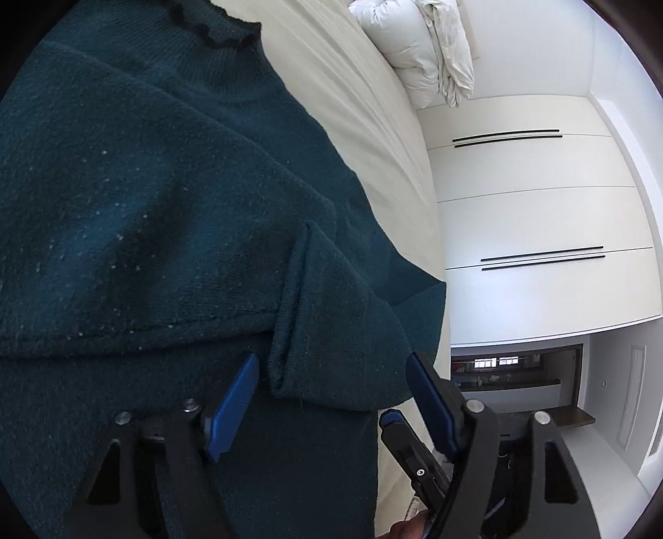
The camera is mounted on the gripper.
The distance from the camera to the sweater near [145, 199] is 7.2 cm.
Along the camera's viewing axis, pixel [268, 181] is 13.1 cm out.
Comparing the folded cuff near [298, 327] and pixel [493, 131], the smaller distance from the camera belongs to the folded cuff near [298, 327].
